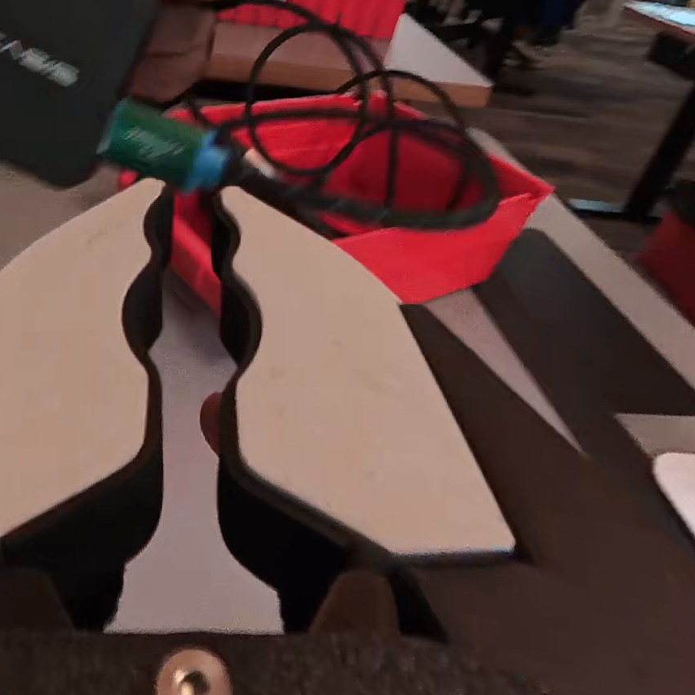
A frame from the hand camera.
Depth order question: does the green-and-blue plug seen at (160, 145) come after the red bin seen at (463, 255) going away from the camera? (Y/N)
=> N.
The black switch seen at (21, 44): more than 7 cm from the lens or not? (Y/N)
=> Y.
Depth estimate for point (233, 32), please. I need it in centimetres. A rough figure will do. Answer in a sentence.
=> Point (233, 32) lies at roughly 86 cm from the camera.
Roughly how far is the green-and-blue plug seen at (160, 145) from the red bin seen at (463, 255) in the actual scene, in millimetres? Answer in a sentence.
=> The distance separating the green-and-blue plug seen at (160, 145) and the red bin seen at (463, 255) is roughly 432 mm.
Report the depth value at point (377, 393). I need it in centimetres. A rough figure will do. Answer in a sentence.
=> In this image, the depth of point (377, 393) is roughly 9 cm.
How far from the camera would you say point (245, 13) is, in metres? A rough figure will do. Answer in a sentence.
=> The estimated depth of point (245, 13) from the camera is 0.90 m.
